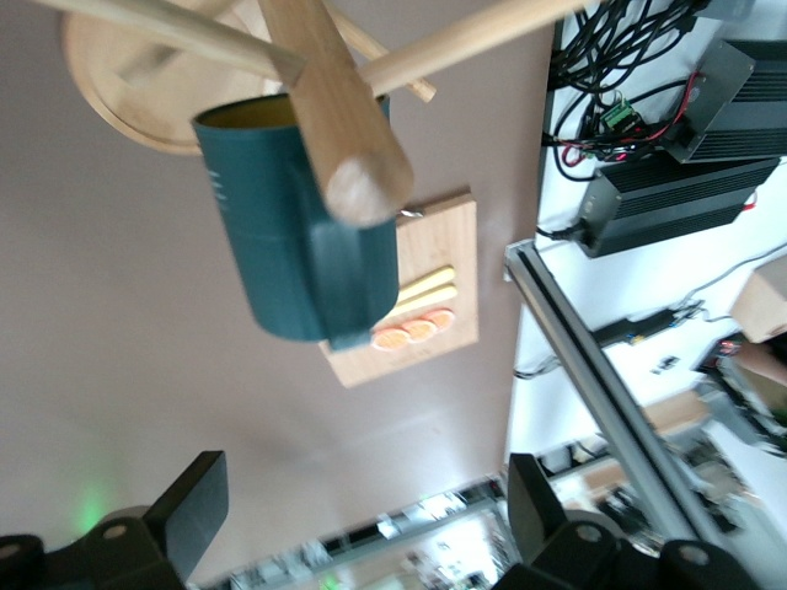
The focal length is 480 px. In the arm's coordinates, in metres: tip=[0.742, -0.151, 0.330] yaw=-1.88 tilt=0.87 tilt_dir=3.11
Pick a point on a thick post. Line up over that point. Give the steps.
Thick post: pixel (338, 117)
Going straight down, the gripper lands at: (330, 356)
Gap right in the image ≈ 0.017 m
Gap up in the image ≈ 0.098 m
Image right, in the arm's axes = (cos(yaw), sin(yaw)) = (cos(-1.88), sin(-1.88)) = (-0.304, -0.953)
Image up, in the arm's axes = (-sin(yaw), cos(yaw)) = (0.953, -0.304)
Move = gap right × image right + gap up × image up = 0.017 × (-0.304, -0.953) + 0.098 × (0.953, -0.304) = (0.088, -0.046) m
New position = tip + move = (0.742, -0.151) + (0.088, -0.046) = (0.830, -0.197) m
Length of the move = √(0.088² + (-0.046)²) = 0.099 m
Already lined up (within 0.02 m)? 0.099 ≥ 0.02, so no
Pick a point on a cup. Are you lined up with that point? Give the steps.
Cup: pixel (301, 228)
Going straight down, the gripper lands at: (330, 356)
Gap right in the image ≈ 0.001 m
Gap up in the image ≈ 0.061 m
Image right, in the arm's axes = (cos(yaw), sin(yaw)) = (cos(-1.88), sin(-1.88)) = (-0.304, -0.953)
Image up, in the arm's axes = (-sin(yaw), cos(yaw)) = (0.953, -0.304)
Move = gap right × image right + gap up × image up = 0.001 × (-0.304, -0.953) + 0.061 × (0.953, -0.304) = (0.058, -0.019) m
New position = tip + move = (0.742, -0.151) + (0.058, -0.019) = (0.800, -0.170) m
Length of the move = √(0.058² + (-0.019)²) = 0.061 m
Lined up (within 0.02 m)? 0.061 ≥ 0.02, so no
